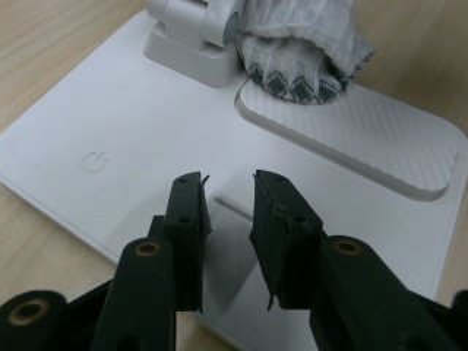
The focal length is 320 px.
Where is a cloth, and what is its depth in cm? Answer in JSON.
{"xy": [302, 47], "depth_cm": 12.8}
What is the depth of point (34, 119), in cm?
13.5
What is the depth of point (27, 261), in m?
0.12
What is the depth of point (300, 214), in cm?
7.1
